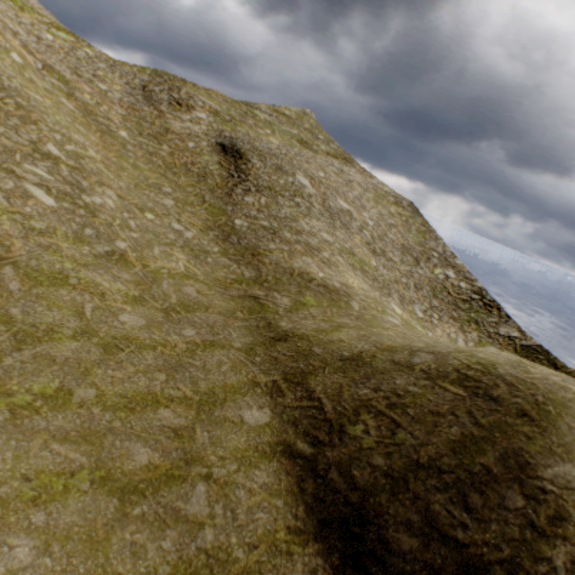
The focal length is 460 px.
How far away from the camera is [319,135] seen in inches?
2756

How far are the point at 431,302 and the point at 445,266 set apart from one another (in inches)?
275

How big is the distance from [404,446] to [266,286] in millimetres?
13187

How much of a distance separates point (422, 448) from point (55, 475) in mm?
11655

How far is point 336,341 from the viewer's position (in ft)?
70.4

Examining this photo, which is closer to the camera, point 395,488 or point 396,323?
point 395,488

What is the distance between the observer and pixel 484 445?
15308mm

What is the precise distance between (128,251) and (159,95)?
2998cm

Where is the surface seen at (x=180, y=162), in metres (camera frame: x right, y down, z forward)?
(-8.64, -10.00, 37.31)

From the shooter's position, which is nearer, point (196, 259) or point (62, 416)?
point (62, 416)

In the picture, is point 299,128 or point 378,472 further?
point 299,128

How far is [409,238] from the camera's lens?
4852 centimetres

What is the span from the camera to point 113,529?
12.2 metres

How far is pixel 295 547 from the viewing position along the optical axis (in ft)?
43.6

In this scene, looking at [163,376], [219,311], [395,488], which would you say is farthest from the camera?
[219,311]

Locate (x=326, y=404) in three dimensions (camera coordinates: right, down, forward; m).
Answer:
(1.51, 4.55, 17.56)

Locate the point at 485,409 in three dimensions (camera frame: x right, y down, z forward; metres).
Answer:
(7.08, 4.42, 16.46)

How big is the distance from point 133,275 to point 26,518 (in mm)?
12848

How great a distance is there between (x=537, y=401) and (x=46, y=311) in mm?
18677

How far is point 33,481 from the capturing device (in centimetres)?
1220

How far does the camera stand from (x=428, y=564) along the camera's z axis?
12752 mm

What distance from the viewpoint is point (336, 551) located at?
43.6 ft

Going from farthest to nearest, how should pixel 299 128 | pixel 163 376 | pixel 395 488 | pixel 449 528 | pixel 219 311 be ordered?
pixel 299 128
pixel 219 311
pixel 163 376
pixel 395 488
pixel 449 528
